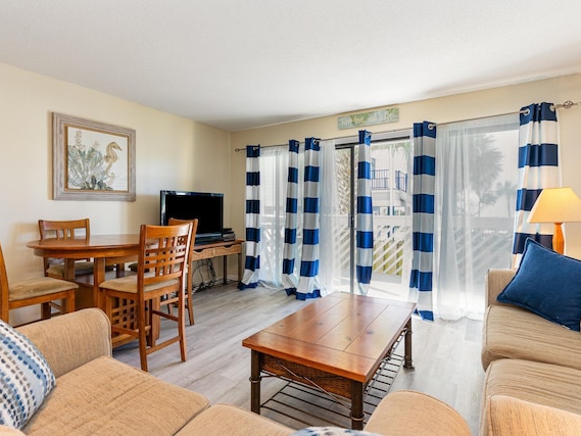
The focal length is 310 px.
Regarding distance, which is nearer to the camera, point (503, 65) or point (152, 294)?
point (152, 294)

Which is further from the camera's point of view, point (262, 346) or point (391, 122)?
point (391, 122)

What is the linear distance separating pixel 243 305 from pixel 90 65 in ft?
8.85

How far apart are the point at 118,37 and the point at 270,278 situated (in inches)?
125

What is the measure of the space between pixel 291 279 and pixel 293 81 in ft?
7.70

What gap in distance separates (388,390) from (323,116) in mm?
3118

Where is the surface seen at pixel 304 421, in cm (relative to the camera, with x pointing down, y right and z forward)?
(105, 7, 162)

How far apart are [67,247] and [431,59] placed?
9.75 ft

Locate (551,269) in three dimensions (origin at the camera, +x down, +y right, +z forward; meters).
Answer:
(0.30, 1.55, 1.90)

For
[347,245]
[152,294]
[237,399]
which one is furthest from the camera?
[347,245]

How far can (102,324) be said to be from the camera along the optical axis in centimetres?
141

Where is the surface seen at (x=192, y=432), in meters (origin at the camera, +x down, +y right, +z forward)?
(0.63, -0.29, 0.92)

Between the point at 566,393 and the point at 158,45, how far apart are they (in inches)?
115

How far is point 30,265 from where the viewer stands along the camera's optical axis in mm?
2717

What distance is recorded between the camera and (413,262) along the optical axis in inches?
130

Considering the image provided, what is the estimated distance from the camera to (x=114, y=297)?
2317 millimetres

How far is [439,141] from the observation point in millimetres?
3230

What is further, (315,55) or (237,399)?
(315,55)

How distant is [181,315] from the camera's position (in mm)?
2289

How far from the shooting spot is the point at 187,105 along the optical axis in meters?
3.54

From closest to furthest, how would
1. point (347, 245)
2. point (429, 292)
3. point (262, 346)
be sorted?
point (262, 346) < point (429, 292) < point (347, 245)

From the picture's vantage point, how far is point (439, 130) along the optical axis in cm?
324

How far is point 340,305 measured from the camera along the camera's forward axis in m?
2.18
